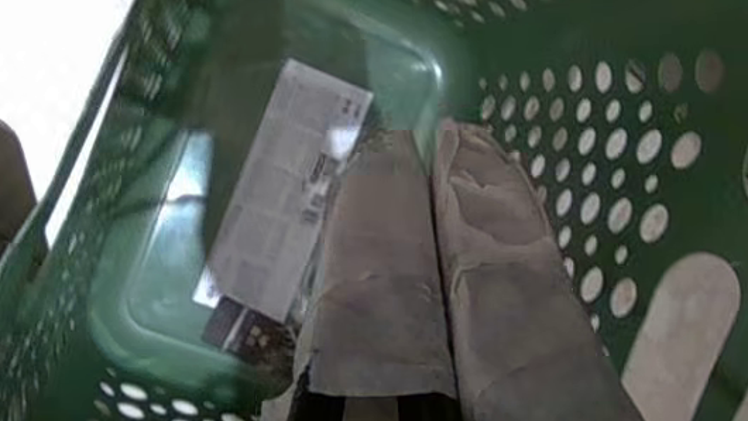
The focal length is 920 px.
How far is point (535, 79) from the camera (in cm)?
57.9
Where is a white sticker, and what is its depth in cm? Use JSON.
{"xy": [306, 134], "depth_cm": 65.3}
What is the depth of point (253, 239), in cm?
65.0
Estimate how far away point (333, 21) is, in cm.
65.0
